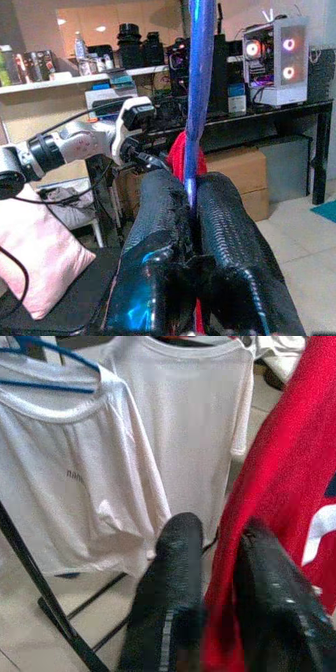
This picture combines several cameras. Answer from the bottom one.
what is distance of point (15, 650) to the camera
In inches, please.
Point (15, 650) sits about 35.5 in away.

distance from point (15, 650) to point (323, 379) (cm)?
About 108.3 cm apart.

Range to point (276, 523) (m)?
The depth is 0.096 m.

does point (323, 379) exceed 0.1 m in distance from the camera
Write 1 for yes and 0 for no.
0

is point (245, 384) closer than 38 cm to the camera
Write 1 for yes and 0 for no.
0

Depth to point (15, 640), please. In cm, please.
The depth is 92.2 cm.

